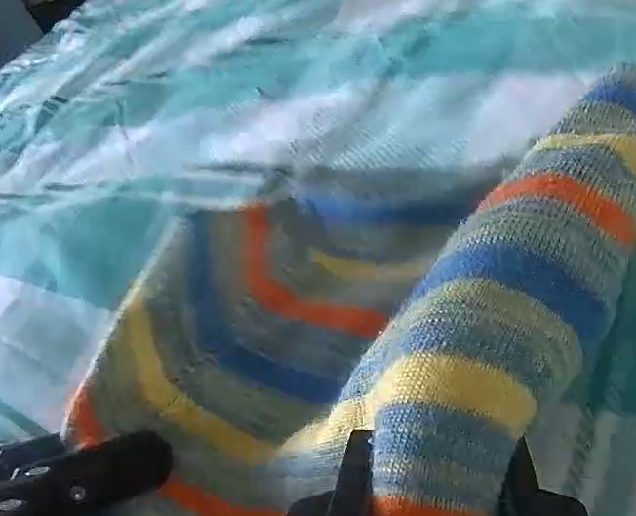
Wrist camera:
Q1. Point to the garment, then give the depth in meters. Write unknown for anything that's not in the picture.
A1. (520,265), 0.116 m

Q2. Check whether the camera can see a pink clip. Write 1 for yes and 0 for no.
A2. 0

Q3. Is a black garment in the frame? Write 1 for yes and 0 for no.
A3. 0

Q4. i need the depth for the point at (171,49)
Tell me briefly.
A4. Approximately 0.567 m.

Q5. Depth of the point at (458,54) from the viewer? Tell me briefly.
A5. About 0.308 m.

